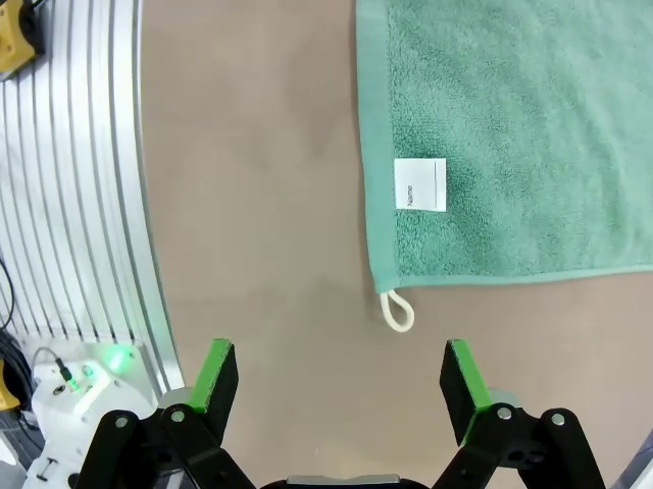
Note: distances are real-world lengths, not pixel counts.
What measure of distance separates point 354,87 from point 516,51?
0.358 feet

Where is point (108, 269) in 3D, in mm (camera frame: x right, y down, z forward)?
(-260, 20, 386)

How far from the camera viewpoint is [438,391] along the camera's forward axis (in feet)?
0.908

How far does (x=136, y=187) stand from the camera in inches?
13.93

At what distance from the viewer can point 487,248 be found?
0.232 m

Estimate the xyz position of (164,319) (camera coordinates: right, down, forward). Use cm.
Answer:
(-19.5, 8.0, 40.9)

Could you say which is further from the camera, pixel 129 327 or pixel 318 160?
pixel 129 327

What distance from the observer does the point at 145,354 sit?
42.1 centimetres

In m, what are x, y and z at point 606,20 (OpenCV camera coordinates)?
(0.204, -0.170, 0.173)

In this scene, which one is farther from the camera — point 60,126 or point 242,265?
point 60,126

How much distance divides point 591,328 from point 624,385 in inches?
5.18

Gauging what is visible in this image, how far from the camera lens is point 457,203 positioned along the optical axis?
0.222 m

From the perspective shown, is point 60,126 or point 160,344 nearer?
point 60,126

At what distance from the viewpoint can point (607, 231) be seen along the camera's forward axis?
23.1 centimetres

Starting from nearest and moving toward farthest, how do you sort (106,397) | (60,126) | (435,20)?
(435,20), (60,126), (106,397)

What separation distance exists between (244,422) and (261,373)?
0.060 meters

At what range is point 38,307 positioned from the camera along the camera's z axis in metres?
0.405

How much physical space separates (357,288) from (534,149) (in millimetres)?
151

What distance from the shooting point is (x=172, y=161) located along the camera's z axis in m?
0.210

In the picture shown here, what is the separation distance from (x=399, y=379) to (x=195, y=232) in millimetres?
184

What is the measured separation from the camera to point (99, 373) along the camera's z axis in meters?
0.410

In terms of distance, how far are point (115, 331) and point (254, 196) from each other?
33.1cm

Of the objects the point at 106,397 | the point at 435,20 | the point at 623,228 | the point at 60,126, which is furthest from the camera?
the point at 106,397
